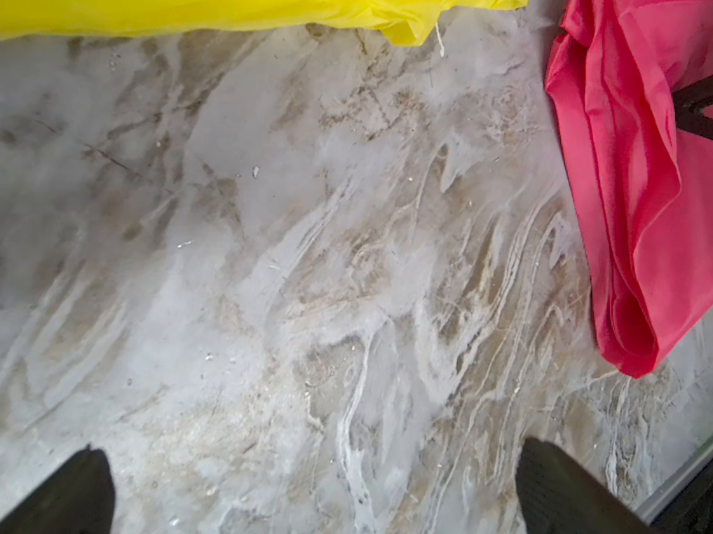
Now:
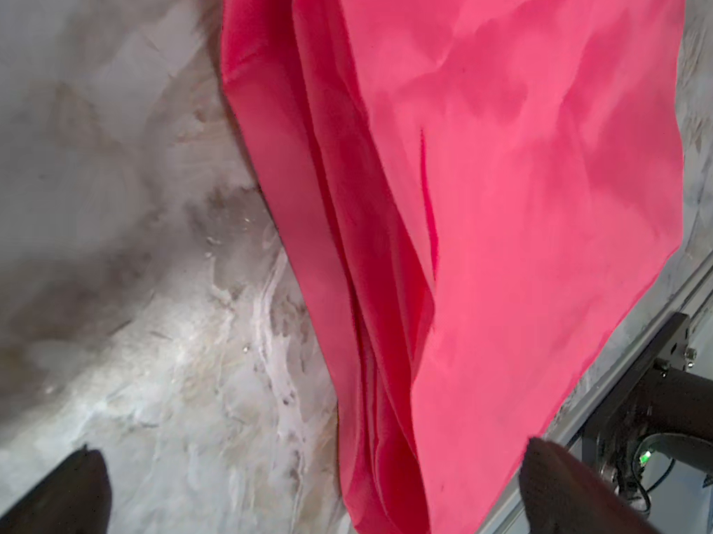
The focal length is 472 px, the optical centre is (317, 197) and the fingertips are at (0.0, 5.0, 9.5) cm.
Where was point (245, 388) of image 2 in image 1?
[331, 490]
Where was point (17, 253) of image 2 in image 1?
[193, 403]
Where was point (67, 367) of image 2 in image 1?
[218, 476]
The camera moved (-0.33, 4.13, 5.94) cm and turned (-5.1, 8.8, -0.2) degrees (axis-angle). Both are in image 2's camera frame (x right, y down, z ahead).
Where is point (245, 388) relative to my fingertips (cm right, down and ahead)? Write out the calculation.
Match in image 1: (331, 490)
Lens distortion: small, but non-square pixels can throw off triangulation
Depth by eye ≈ 14.5 cm
Right of the camera ≈ -2.2 cm
Down from the camera ≈ 5.5 cm
Offset = (right, down, depth) - fingertips = (-2.2, 5.5, 14.5) - (0.0, 5.0, 9.5) = (-2.2, 0.5, 5.0) cm
Between the fingers? no
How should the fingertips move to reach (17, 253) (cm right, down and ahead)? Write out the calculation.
Match in image 1: (193, 403)
Lens distortion: small, but non-square pixels can throw off triangulation
Depth by eye ≈ 10.3 cm
Right of the camera = (x - centre x) · depth / focal length = (17 - 317) · 10.3 / 472 = -6.5 cm
Down from the camera = (y - centre y) · depth / focal length = (253 - 197) · 10.3 / 472 = 1.2 cm
Offset = (right, down, depth) - fingertips = (-6.5, 1.2, 10.3) - (0.0, 5.0, 9.5) = (-6.5, -3.8, 0.8) cm
Between the fingers? no
